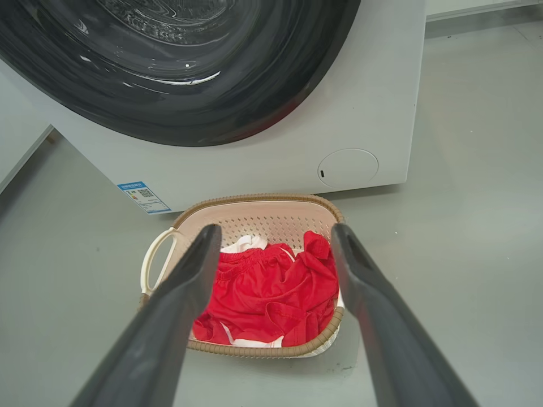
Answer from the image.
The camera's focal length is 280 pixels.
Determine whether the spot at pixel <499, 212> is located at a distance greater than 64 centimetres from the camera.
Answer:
No.
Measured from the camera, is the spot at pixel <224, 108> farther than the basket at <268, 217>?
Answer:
No.
